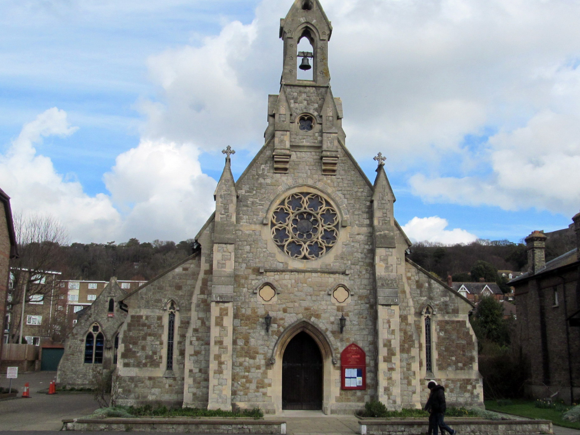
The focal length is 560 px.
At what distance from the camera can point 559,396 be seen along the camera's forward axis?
26251 millimetres

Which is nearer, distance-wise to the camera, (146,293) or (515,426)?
(515,426)

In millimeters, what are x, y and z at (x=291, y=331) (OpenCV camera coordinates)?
(66, 4004, 19694)

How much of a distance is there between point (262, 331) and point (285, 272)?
2.21 m

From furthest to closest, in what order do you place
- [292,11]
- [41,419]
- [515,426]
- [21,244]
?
[21,244]
[292,11]
[41,419]
[515,426]

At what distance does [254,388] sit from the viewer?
1911 cm

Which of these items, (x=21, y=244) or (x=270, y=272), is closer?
(x=270, y=272)

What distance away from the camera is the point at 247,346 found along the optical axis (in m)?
19.4

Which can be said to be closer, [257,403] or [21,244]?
[257,403]

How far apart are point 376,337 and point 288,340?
308 cm

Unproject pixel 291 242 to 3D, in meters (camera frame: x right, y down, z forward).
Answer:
(0.07, 0.93, 20.56)

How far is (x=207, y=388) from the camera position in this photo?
19213mm

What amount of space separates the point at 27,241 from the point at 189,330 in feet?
93.4

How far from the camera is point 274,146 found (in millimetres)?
21125

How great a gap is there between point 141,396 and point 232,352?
11.7 feet

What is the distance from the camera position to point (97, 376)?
3487 centimetres

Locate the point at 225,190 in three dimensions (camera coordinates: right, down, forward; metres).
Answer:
(-2.32, -0.98, 20.34)

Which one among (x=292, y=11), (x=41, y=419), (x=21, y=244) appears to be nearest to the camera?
(x=41, y=419)

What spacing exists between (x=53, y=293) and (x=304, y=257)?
121 ft

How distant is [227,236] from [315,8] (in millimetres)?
10550

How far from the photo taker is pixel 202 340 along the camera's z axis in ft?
64.4

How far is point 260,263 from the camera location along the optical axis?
20.2 metres

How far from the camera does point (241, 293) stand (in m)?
19.8
